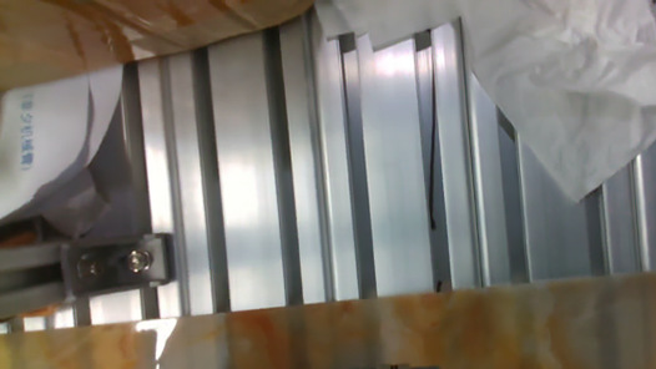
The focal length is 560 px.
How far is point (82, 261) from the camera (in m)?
0.282
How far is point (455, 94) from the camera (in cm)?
29.2
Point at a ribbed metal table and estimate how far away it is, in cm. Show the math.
Location: (373, 162)
Edge pixels: (392, 47), (415, 291)
Size in the image = √((415 - 392)² + (291 - 47)²) = 245 px
Physical size ≈ 12.8 cm
Distance = focal length · physical size / size in the image = 560 · 12.8 / 245 = 29.3 cm
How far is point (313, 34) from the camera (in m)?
0.298
